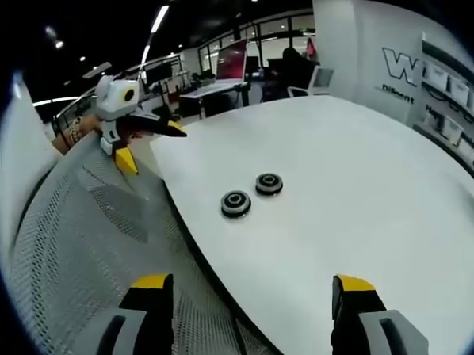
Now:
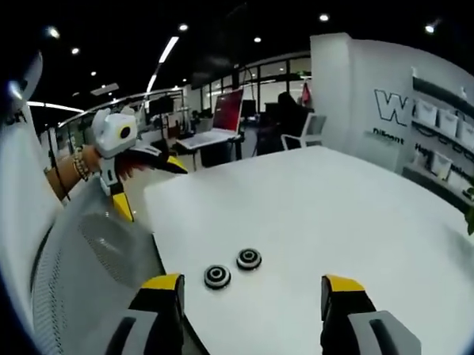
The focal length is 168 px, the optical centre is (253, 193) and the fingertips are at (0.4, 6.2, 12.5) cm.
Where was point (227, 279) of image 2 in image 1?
[247, 205]
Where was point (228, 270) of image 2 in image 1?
[247, 195]
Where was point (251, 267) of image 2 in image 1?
[271, 192]
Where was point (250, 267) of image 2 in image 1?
[270, 192]
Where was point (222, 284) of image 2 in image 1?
[241, 211]
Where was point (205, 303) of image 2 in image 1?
[223, 233]
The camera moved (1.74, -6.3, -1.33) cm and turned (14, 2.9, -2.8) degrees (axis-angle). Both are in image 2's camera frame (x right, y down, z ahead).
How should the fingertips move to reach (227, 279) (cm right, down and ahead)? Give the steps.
Match in image 1: (247, 205)
Lens distortion: too large to triangulate
Depth: about 24.0 cm
Right of the camera: about -4.1 cm
Down from the camera: about 13.6 cm
From the fingertips = (right, down, depth) - fingertips = (-4.1, 13.6, 24.0) - (0.4, 6.2, 12.5) = (-4.5, 7.4, 11.5) cm
Between the fingers? no
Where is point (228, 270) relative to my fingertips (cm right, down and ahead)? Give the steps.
Match in image 1: (247, 195)
Lens distortion: too large to triangulate
Depth: about 25.6 cm
Right of the camera: about -4.1 cm
Down from the camera: about 12.8 cm
From the fingertips = (right, down, depth) - fingertips = (-4.1, 12.8, 25.6) - (0.4, 6.2, 12.5) = (-4.5, 6.6, 13.1) cm
Between the fingers? no
